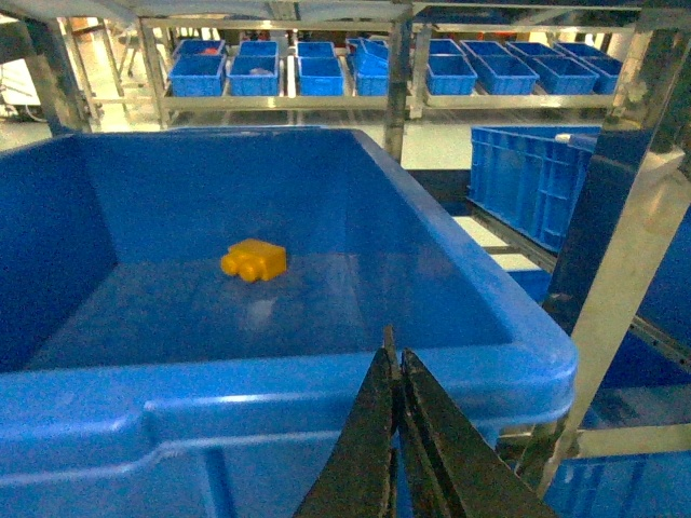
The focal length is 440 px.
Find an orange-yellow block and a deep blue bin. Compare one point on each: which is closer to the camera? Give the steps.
Orange-yellow block: at (255, 259), depth ≈ 52.5 cm
Deep blue bin: at (207, 405), depth ≈ 11.6 cm
Depths: 11.6 < 52.5
Answer: deep blue bin
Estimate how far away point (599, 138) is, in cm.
23.5
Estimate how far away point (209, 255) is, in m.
0.579
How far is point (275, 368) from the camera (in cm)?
12.6
